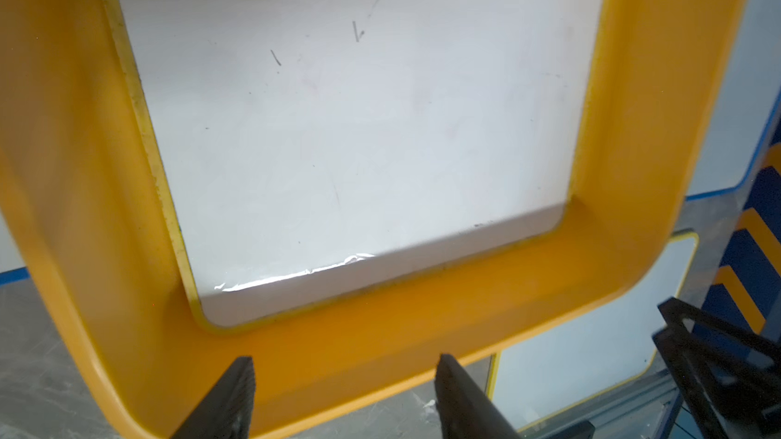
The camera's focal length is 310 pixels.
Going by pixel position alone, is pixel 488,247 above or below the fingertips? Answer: above
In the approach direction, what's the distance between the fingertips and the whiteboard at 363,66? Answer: 4.8 in
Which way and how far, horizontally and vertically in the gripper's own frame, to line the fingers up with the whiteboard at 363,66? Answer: 0.4 in right / 2.8 in up
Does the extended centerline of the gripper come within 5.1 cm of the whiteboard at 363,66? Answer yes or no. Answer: no
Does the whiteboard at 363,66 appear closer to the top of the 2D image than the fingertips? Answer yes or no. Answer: yes
